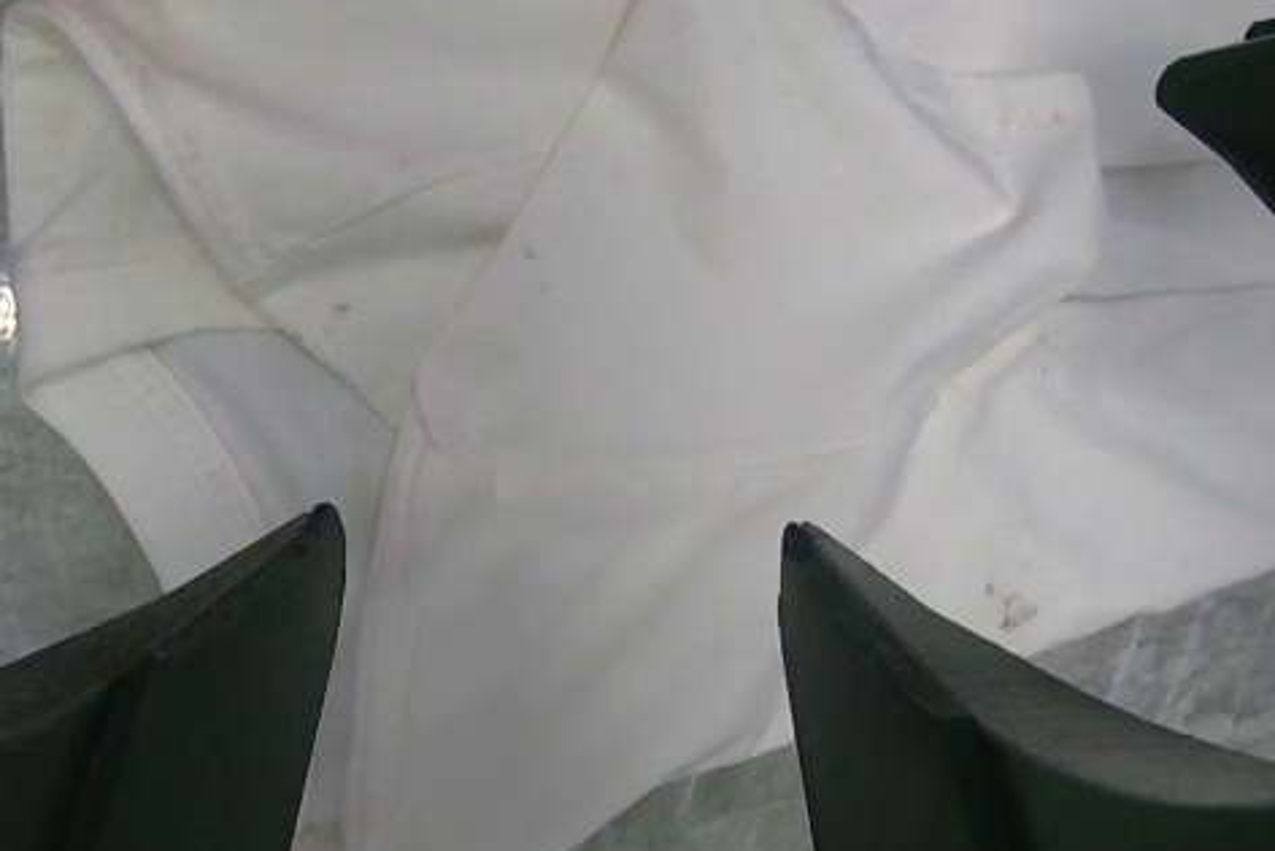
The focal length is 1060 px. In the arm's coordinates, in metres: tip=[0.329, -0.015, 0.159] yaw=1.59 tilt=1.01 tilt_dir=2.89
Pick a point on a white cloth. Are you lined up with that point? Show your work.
White cloth: at (584, 268)
Where the gripper would land if lowered straight down: (379, 519)
Error right in the image ~ 0.055 m
Error up in the image ~ 0.070 m
Image right, in the arm's axes = (cos(yaw), sin(yaw)) = (cos(1.59), sin(1.59)) = (-0.019, 1.000)
Image up, in the arm's axes = (-sin(yaw), cos(yaw)) = (-1.000, -0.019)
Move = error right * image right + error up * image up = 0.055 * (-0.019, 1.000) + 0.070 * (-1.000, -0.019) = (-0.071, 0.054) m
Target = tip + move = (0.329, -0.015) + (-0.071, 0.054) = (0.258, 0.039) m
Length of the move = sqrt((-0.071)**2 + 0.054**2) = 0.089 m
Lined up (within 0.02 m)? 0.089 >= 0.02, so no
